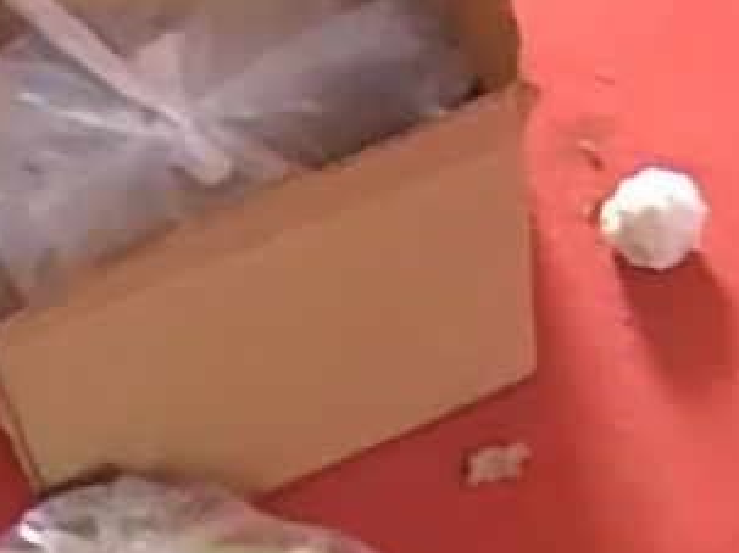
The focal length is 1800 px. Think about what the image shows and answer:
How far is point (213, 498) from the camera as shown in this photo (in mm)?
628

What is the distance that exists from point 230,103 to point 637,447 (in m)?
0.210

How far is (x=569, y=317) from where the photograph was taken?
734mm

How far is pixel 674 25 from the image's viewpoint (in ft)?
2.783

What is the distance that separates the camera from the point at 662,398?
701 millimetres

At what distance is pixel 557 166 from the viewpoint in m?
0.819

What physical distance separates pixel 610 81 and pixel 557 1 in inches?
2.78

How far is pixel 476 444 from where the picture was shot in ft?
2.267

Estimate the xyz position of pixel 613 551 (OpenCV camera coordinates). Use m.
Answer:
(0.089, 0.100, 0.653)

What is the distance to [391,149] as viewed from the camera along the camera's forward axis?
1.814 ft

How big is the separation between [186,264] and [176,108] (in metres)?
0.059

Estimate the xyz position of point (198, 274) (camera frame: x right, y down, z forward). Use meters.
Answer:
(-0.053, -0.001, 0.566)

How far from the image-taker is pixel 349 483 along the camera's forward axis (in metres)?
0.684

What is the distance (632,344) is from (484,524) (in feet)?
0.344

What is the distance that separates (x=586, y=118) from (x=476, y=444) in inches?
7.50

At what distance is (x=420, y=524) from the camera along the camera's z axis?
26.32 inches

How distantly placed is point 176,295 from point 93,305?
2.6 centimetres

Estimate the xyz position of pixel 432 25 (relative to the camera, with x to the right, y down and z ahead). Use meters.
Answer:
(0.023, -0.091, 0.649)
